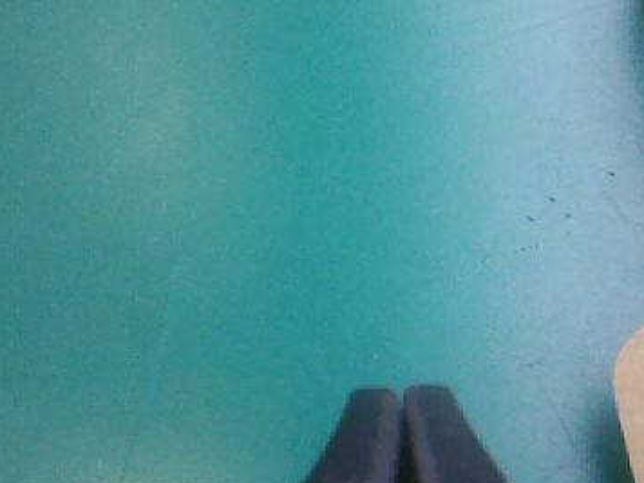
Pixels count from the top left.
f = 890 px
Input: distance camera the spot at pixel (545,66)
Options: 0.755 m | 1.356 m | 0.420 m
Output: 0.420 m
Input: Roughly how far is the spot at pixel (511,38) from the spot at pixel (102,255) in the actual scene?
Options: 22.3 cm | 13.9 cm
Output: 22.3 cm
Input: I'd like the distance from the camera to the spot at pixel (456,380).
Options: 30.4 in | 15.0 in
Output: 15.0 in
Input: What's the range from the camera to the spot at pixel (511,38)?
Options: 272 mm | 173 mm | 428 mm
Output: 428 mm
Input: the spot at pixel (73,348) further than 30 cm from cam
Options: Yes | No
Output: Yes
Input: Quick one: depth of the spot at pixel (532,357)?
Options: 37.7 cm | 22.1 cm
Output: 37.7 cm
